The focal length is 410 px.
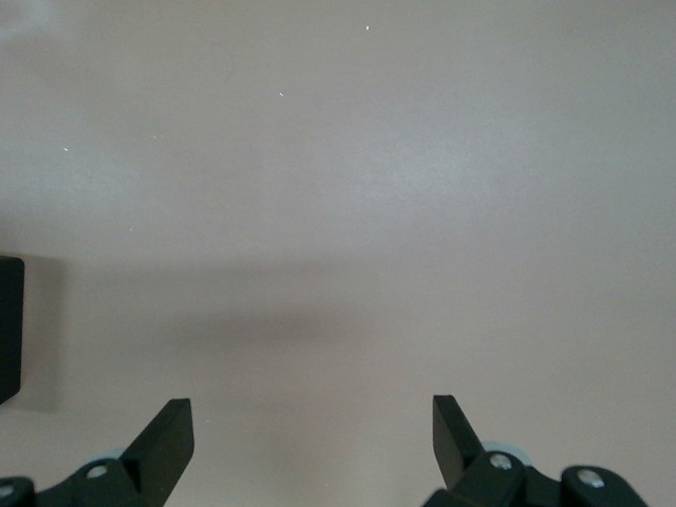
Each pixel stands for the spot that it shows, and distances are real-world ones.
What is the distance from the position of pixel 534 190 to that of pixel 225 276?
47.7 centimetres

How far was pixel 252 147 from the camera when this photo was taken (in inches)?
23.72

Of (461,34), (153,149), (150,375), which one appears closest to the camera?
(461,34)

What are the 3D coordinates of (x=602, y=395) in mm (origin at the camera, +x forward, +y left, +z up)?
(619, -400, -215)

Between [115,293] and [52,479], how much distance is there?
0.346 m

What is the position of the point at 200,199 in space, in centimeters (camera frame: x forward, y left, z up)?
(61.6, 21.2, 8.5)

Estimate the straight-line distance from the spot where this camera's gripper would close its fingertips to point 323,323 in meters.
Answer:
0.467

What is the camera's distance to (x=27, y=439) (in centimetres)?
67.6

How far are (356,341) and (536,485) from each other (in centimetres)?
53.4

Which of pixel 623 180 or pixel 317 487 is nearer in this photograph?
pixel 623 180

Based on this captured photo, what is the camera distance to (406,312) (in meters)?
0.619

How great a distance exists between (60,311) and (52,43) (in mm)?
406

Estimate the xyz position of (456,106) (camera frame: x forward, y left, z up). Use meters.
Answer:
(0.581, -0.166, 0.213)

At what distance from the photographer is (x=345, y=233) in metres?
0.610

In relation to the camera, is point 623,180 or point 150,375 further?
point 150,375

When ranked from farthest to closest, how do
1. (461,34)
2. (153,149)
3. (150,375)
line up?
(150,375) → (153,149) → (461,34)

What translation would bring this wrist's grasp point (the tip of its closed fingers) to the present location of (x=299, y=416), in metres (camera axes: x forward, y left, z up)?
(0.484, 0.055, -0.197)

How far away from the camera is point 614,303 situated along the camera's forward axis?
1.975ft

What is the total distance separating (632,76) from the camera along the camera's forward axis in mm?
565

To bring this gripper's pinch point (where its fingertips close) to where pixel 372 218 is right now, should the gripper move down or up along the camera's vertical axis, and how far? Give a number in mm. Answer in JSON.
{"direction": "up", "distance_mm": 114}

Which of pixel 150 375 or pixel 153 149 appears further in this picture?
pixel 150 375

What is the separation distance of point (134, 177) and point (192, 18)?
9.76 inches

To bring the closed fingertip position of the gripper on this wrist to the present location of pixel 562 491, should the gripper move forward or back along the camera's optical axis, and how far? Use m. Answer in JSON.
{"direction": "back", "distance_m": 0.066}

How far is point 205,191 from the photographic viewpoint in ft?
2.014

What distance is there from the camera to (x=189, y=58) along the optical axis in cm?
59.2

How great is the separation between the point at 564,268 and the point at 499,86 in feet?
0.925

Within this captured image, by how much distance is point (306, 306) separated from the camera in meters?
0.626
